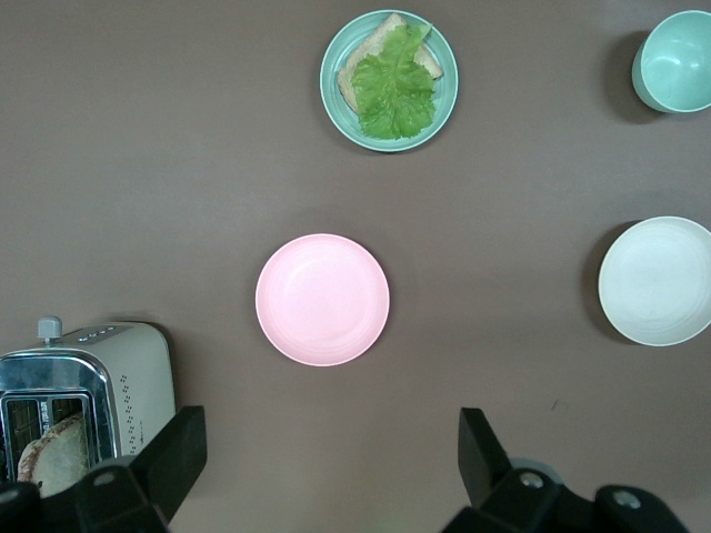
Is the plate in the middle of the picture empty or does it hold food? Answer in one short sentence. The plate in the middle is empty.
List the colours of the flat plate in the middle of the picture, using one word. Pink
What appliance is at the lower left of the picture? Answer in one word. Toaster
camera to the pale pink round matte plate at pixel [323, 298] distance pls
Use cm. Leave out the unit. 65.7
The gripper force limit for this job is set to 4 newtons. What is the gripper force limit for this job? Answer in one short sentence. The gripper force limit is 4 newtons.
